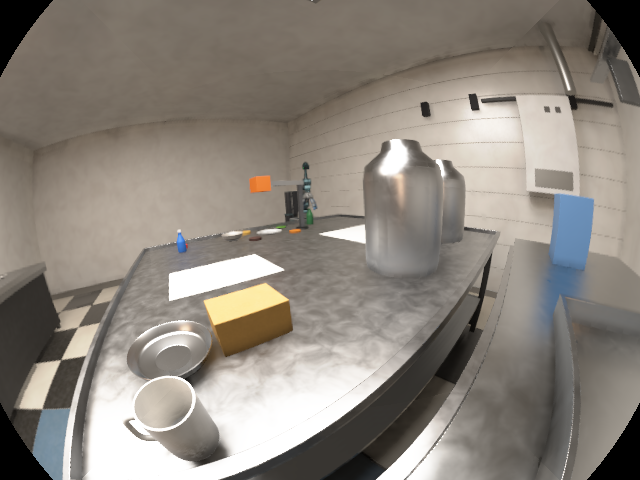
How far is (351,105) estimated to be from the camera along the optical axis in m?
3.297

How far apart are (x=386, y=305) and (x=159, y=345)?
62.4 centimetres

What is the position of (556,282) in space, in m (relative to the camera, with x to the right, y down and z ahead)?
(0.802, 0.144, 0.404)

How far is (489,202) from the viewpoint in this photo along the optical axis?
1980 millimetres

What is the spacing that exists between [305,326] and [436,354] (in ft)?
2.943

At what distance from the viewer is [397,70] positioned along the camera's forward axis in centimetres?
237.0

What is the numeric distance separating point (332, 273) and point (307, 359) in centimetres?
48.5

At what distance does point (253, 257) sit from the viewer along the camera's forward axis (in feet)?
3.717

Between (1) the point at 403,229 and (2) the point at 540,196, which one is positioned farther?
(2) the point at 540,196

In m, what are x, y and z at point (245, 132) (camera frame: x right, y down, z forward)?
(-1.703, -2.458, 4.328)

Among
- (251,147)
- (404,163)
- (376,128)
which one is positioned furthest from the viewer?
(251,147)

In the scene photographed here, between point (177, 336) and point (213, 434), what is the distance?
321 millimetres

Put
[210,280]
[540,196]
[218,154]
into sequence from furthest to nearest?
[218,154]
[540,196]
[210,280]

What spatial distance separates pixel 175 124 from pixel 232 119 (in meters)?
1.304

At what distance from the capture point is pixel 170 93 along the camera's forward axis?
2242 mm

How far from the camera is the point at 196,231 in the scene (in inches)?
158.72

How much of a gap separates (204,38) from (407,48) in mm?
2362

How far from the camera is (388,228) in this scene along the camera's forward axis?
74.4 centimetres

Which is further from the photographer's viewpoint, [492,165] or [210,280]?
[492,165]

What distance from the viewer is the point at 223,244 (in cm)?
150.9

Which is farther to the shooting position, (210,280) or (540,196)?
(540,196)

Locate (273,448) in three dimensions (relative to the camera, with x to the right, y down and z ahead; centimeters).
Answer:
(-5.9, 26.6, 18.0)

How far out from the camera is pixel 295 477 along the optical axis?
0.402 m
